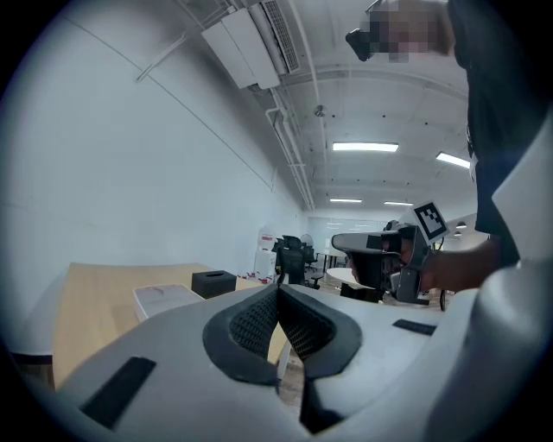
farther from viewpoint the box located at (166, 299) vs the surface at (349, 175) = surface at (349, 175)
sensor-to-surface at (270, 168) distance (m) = 2.6
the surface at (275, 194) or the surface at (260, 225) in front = surface at (260, 225)
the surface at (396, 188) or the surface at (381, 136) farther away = surface at (396, 188)
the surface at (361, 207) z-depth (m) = 4.8
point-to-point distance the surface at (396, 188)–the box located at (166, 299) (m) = 6.5
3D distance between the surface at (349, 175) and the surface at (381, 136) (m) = 2.1
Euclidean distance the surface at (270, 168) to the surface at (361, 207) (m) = 4.3
